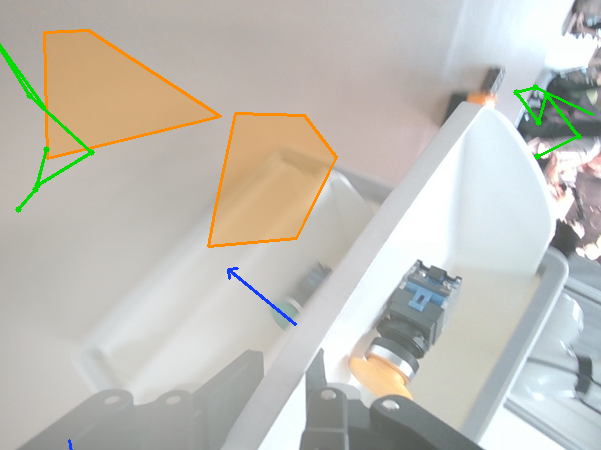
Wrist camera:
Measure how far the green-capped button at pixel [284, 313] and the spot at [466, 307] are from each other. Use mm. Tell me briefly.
Estimated: 175 mm.

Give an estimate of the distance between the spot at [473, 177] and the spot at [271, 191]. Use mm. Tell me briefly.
~198 mm

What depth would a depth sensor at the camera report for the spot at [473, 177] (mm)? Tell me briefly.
Somewhere near 251 mm.

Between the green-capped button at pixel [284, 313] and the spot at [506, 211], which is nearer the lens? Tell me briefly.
The spot at [506, 211], I think.

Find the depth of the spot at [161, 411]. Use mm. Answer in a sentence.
It's about 103 mm away.

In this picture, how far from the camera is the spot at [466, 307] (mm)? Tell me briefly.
About 296 mm.

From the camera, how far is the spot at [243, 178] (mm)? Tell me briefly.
Maybe 383 mm.

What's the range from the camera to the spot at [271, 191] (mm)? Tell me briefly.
380 mm or so.

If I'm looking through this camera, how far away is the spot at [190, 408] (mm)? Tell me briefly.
Looks like 105 mm.

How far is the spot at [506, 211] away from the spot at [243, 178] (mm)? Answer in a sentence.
I'd say 246 mm.

